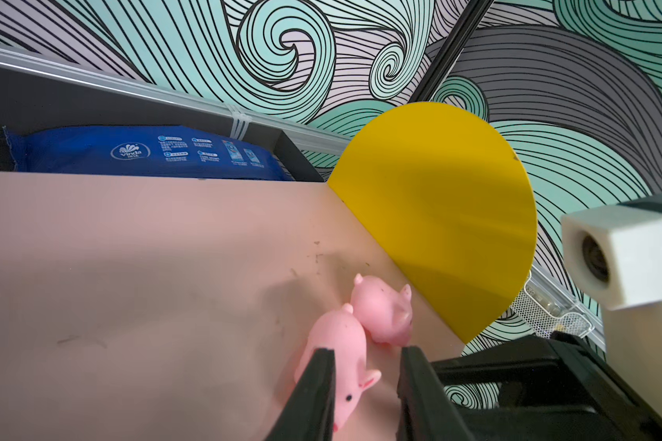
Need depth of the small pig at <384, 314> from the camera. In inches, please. 6.6
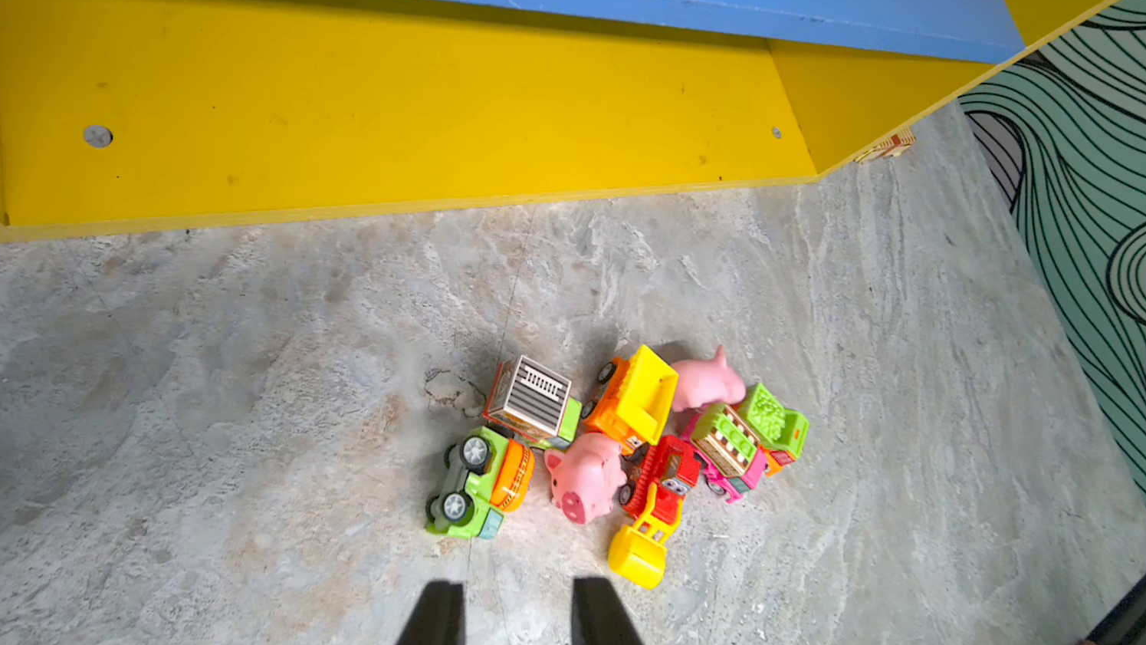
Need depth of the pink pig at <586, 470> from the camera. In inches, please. 9.3
